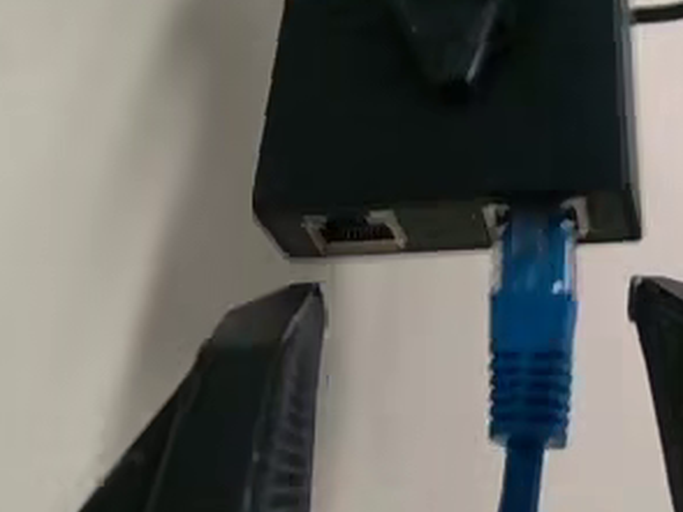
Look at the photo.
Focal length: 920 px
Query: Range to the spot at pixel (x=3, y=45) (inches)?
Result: 8.5 in
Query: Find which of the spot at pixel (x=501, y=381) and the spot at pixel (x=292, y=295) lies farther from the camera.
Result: the spot at pixel (x=501, y=381)
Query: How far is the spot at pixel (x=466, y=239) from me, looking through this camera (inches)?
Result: 5.2 in
